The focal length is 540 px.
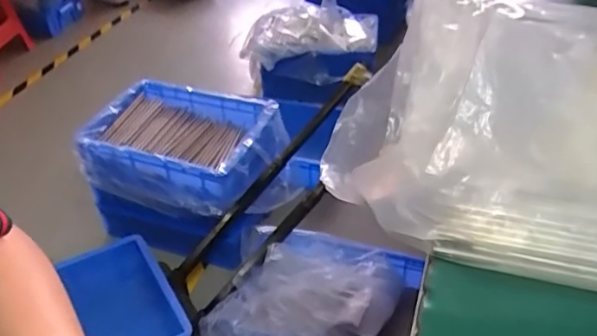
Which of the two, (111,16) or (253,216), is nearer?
(253,216)

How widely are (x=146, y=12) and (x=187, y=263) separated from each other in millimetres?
1371

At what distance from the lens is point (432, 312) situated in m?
0.441

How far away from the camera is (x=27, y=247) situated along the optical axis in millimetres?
356

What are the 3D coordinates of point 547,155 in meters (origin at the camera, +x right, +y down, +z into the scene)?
(0.185, -0.009, 0.401)

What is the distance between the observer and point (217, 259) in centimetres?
131.3

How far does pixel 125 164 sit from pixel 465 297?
95.8 cm

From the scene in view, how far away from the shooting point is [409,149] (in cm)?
33.6

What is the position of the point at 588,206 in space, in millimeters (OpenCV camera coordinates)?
(210, 28, 389)

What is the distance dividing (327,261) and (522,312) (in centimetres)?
77.9

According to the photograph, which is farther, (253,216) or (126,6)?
(126,6)

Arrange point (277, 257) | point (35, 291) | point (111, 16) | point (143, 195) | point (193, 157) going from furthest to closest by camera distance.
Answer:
point (111, 16), point (193, 157), point (143, 195), point (277, 257), point (35, 291)

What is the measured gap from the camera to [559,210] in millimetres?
390

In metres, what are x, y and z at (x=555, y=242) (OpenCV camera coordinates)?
(0.182, 0.052, 0.381)

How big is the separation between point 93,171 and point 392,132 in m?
1.015

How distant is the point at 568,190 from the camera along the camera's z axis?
0.402 metres

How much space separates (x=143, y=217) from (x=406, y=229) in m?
1.051

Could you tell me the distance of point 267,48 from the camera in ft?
5.701

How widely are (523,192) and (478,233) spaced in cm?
5.5

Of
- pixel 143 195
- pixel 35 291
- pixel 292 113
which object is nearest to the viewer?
pixel 35 291

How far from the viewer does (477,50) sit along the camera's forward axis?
0.356 meters

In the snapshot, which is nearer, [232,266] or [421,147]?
[421,147]

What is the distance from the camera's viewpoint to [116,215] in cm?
133.7
